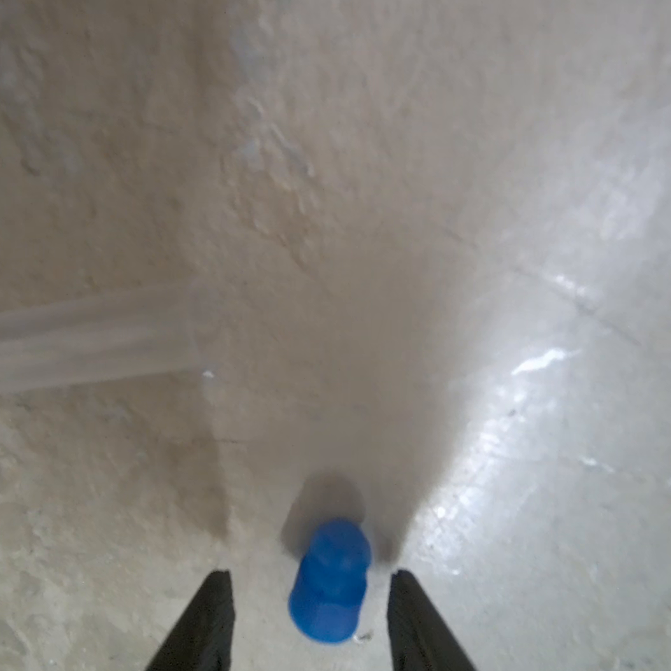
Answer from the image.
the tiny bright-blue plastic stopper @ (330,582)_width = 15mm
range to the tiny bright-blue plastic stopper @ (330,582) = 88mm
